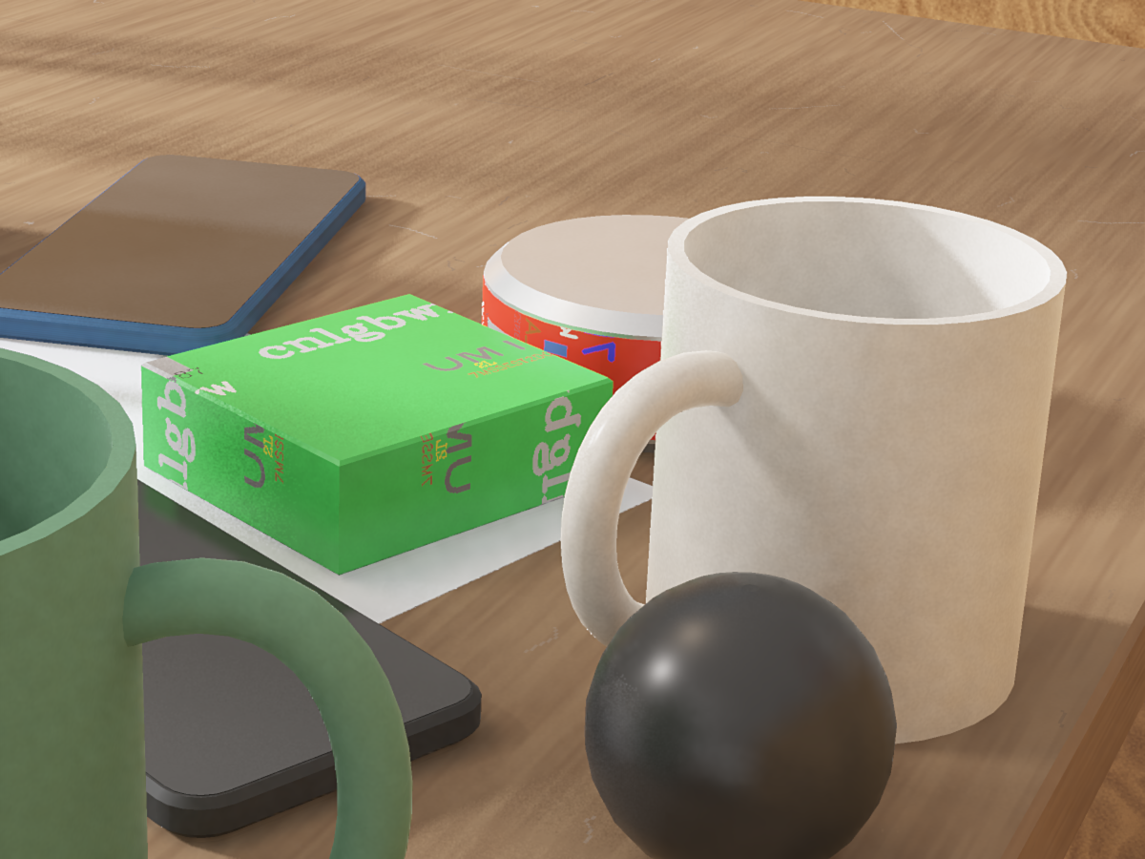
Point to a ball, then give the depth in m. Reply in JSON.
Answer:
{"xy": [739, 722], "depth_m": 0.380}

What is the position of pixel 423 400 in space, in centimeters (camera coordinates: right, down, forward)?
(-3.3, -0.6, 53.2)

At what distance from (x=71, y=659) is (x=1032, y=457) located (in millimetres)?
214

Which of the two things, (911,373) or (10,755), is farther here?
(911,373)

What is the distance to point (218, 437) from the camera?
20.86 inches

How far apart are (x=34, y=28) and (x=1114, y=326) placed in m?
0.465

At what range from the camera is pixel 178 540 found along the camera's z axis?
503 millimetres

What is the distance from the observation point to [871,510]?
43.5 cm

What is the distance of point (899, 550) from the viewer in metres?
0.439

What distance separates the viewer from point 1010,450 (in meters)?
0.442

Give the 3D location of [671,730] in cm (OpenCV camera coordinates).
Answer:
(1.6, 4.8, 38.2)

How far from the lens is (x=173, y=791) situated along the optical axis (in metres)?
0.413

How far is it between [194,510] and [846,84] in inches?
17.60

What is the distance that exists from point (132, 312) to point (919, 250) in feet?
0.759

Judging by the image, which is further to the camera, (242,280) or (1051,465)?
(242,280)

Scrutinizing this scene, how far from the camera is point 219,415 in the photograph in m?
0.528

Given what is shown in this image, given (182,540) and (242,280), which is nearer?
(182,540)

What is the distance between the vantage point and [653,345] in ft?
1.850

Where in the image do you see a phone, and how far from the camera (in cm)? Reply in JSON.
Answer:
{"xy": [176, 255], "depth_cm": 67.2}
